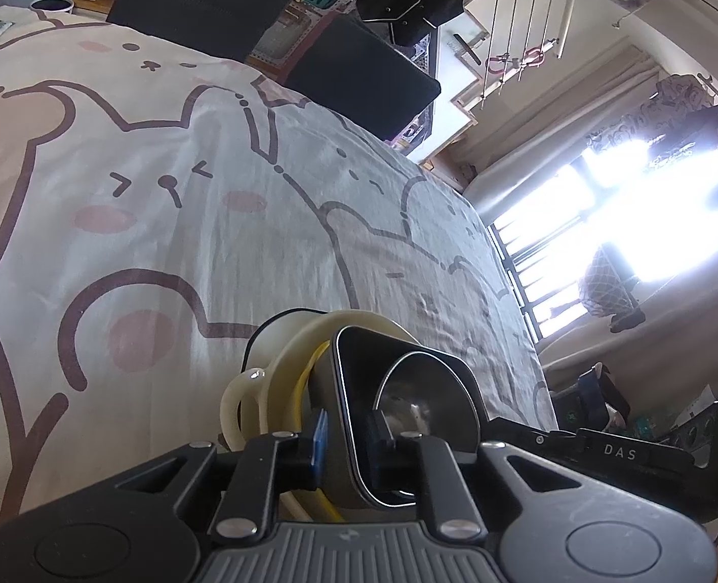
how about the spot at (560, 232), is it farther than 100 centimetres from the camera
Return JSON.
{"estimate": true}
how about the spot at (226, 372), is it farther than 10 centimetres from the camera
Return JSON.
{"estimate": true}
how about the spot at (49, 413), is it farther than 38 centimetres from the camera
Return JSON.
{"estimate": false}
how about the spot at (315, 87), is it farther than 42 centimetres from the camera
Return JSON.
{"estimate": true}
